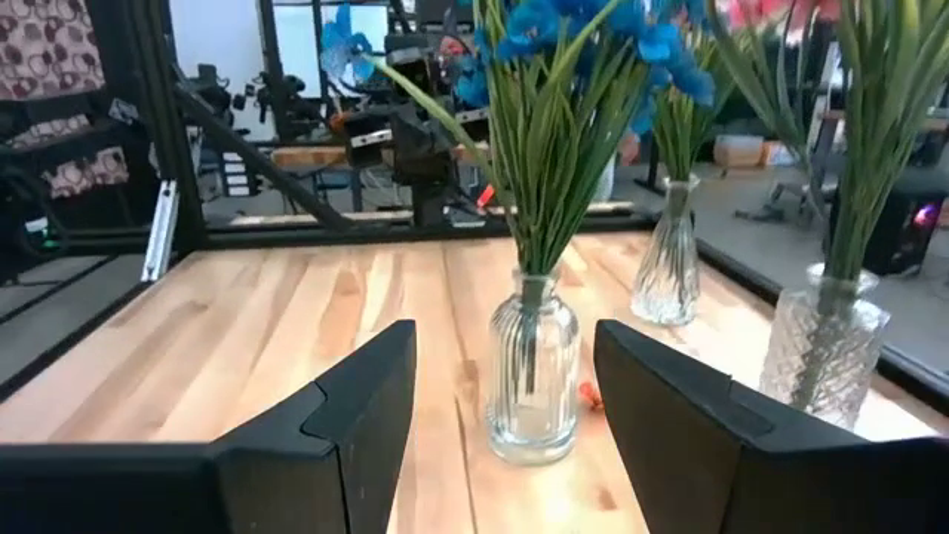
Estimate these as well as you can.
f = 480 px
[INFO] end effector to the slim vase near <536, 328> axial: 17.3 cm
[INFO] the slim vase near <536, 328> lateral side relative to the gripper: right
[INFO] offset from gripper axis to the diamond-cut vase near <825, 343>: 19.0 cm to the right; 8.1 cm down
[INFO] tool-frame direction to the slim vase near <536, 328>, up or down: down
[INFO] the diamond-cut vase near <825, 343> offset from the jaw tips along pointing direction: 14.2 cm
